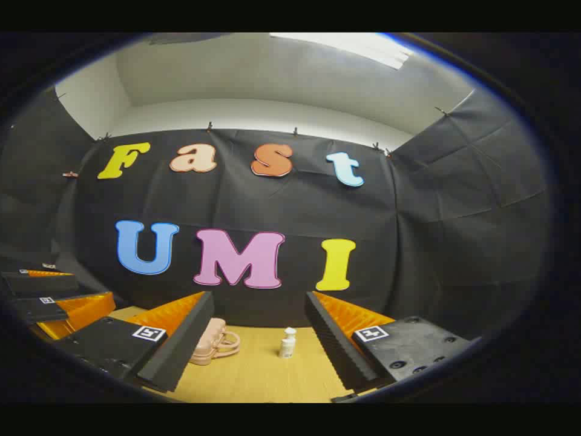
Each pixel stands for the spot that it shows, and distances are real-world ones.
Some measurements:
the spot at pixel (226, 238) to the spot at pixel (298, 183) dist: 42 cm.
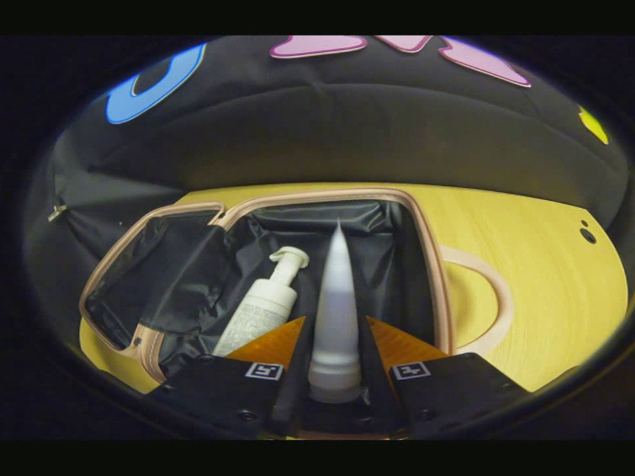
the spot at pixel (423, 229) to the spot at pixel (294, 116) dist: 26 cm.
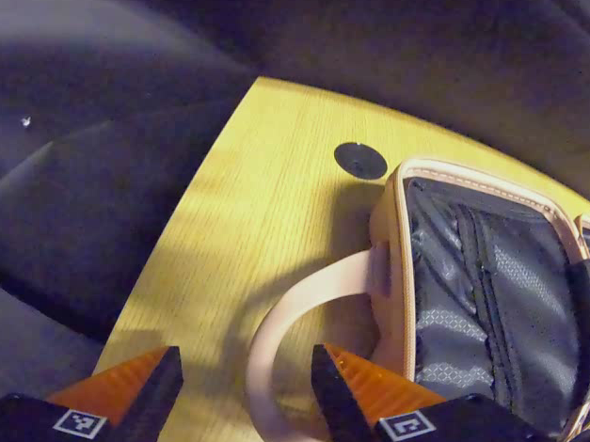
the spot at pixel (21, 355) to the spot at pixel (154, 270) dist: 28 cm.
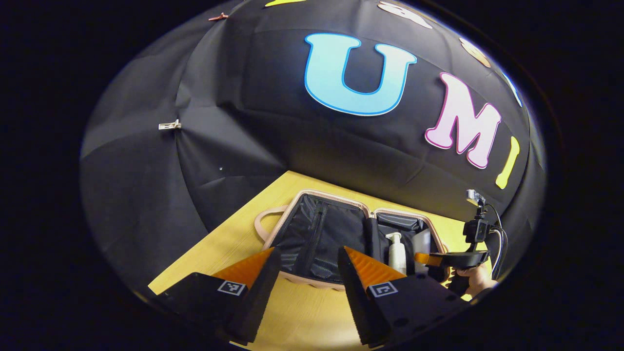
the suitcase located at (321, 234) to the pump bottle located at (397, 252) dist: 21 cm.
